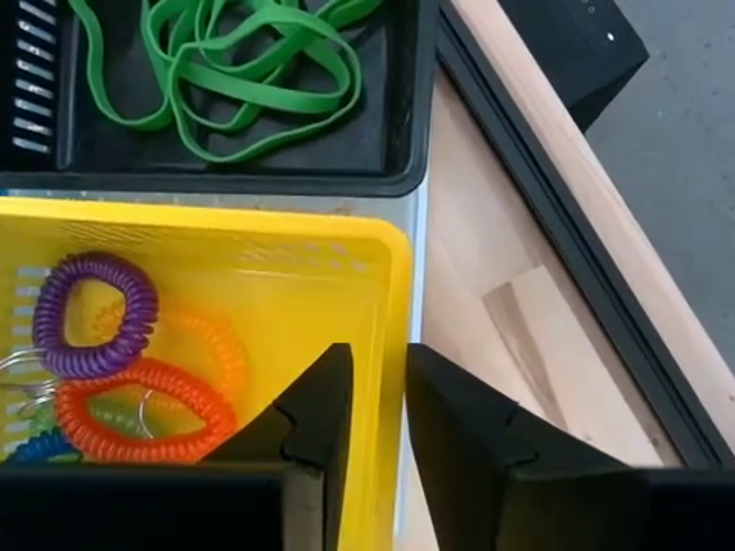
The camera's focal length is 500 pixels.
1. What's the 3D distance the spot at pixel (x=388, y=259) to the spot at pixel (x=5, y=475)? Use millimeters.
88
2. Is the spot at pixel (x=383, y=101) nearer to the camera than the spot at pixel (x=5, y=475), or the other way round?
spot at pixel (x=5, y=475)
3. Tell me if the spot at pixel (x=388, y=259) is nearer to the camera than 81mm.
No.
